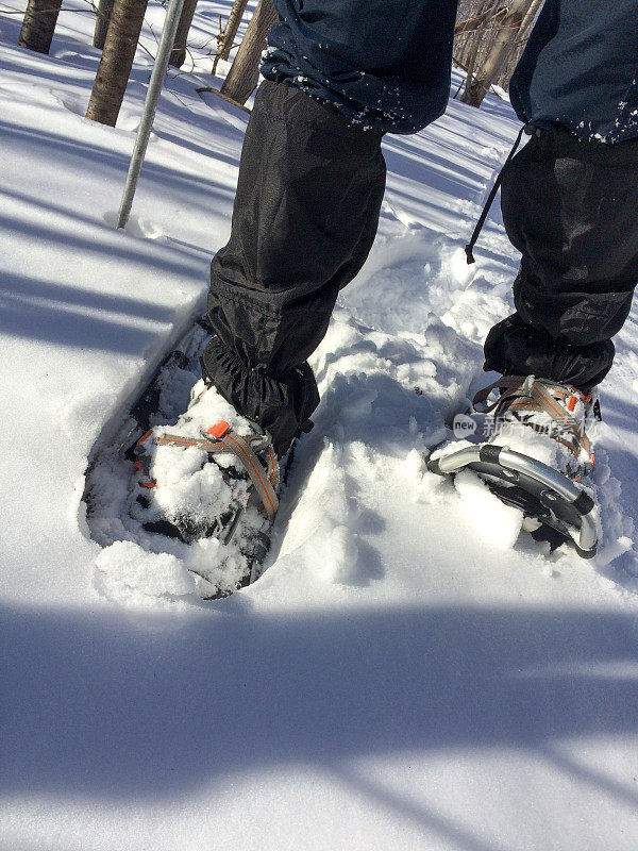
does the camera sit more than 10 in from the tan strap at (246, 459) Yes
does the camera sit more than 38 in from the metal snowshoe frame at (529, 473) No
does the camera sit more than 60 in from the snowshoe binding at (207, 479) No
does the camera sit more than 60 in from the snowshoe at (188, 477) No
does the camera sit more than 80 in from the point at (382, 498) No
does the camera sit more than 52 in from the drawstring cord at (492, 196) No
